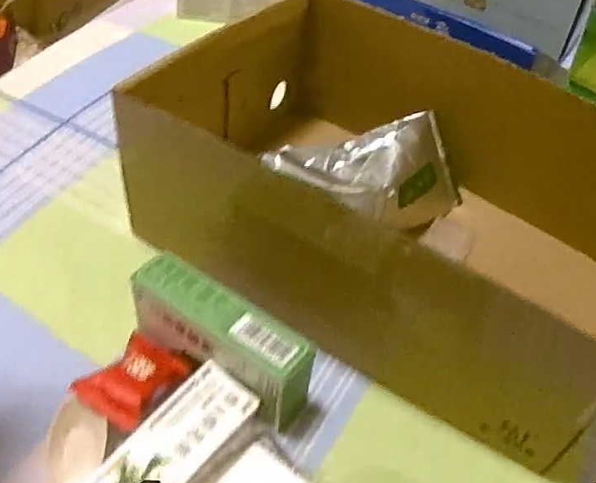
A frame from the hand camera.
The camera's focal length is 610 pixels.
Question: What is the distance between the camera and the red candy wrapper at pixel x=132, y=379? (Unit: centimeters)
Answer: About 34.2 centimeters.

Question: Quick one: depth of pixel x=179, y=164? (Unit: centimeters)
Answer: About 36.9 centimeters.

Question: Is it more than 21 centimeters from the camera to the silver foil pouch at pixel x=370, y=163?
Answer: Yes.

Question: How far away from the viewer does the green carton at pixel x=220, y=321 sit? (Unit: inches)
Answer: About 13.4 inches.

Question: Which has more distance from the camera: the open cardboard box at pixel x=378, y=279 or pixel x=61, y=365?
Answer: Pixel x=61, y=365.

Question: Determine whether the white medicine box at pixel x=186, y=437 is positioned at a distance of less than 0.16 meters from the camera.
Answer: No.

